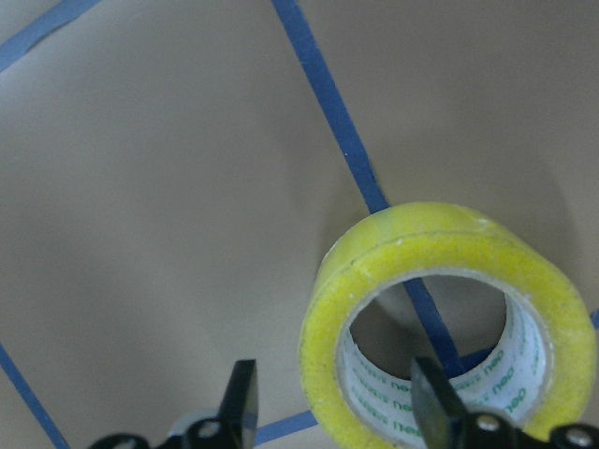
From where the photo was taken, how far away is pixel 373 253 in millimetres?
155

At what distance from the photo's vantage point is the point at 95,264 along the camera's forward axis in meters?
0.23

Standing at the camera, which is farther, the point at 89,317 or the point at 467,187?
the point at 89,317

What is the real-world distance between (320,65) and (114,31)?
96mm

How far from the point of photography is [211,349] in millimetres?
233

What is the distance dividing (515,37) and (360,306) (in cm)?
12.6

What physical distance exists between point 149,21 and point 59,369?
20.0cm

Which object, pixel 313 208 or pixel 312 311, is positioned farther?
pixel 313 208

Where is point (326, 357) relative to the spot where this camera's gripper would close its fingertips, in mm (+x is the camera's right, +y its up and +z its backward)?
(-3, 8, -4)

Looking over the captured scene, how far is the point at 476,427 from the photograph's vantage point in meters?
0.11

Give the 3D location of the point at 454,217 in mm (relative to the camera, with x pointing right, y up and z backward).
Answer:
(59, 2, -170)

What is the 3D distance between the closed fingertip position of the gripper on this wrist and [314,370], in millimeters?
9

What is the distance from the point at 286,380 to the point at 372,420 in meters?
0.07

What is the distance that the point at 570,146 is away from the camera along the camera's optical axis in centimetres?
18.3

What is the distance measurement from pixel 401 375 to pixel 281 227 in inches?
3.83

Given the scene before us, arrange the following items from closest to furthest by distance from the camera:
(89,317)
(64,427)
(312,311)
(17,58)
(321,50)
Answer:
(312,311)
(321,50)
(17,58)
(89,317)
(64,427)

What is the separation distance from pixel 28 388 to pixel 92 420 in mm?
43

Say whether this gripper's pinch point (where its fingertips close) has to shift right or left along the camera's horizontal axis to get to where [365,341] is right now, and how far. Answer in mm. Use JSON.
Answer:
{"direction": "right", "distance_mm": 20}

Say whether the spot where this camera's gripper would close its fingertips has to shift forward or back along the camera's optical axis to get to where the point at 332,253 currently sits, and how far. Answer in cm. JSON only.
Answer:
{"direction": "forward", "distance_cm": 3.7}

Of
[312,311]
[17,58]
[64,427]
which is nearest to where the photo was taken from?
[312,311]

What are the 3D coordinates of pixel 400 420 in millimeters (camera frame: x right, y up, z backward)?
(41, -85, -185)

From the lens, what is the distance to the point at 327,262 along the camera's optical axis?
19.4 centimetres

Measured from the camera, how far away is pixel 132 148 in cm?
21.1

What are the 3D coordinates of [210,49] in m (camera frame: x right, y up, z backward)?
(-0.043, 0.077, -0.194)

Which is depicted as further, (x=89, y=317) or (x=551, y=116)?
(x=89, y=317)

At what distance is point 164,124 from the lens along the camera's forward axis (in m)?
0.20

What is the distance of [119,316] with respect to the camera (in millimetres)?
236
